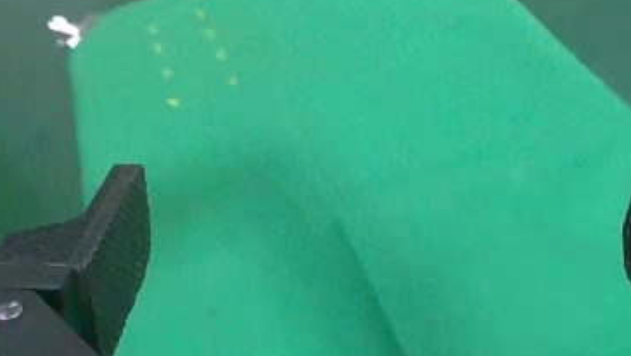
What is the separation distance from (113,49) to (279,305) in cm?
59.2

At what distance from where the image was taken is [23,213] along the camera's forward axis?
81.78 inches

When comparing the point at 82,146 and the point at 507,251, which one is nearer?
the point at 507,251

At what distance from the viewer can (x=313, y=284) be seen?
0.75m

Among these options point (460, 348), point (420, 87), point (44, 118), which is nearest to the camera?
point (460, 348)

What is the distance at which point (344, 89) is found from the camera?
95.7 cm

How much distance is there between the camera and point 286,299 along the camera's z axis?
2.459 ft

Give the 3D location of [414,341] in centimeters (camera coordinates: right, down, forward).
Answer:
(8.9, 14.7, 68.1)

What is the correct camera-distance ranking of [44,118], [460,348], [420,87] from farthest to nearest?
[44,118] > [420,87] > [460,348]

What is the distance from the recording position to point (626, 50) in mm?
2171

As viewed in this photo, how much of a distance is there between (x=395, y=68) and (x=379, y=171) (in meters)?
0.18

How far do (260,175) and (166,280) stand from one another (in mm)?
164

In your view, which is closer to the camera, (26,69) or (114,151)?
(114,151)

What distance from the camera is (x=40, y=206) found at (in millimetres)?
2084

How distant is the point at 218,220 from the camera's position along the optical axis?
0.85 metres

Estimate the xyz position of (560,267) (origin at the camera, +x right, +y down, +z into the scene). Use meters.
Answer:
(0.229, 0.083, 0.697)

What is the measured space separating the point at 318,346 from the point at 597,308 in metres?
0.25

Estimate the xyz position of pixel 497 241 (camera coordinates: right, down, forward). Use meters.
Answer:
(0.178, 0.062, 0.737)

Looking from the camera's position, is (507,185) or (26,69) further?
(26,69)

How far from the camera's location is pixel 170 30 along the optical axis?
1.16 m

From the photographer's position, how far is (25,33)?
2.74 m

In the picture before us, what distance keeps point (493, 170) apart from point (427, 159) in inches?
2.95

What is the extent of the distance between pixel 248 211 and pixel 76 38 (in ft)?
2.15
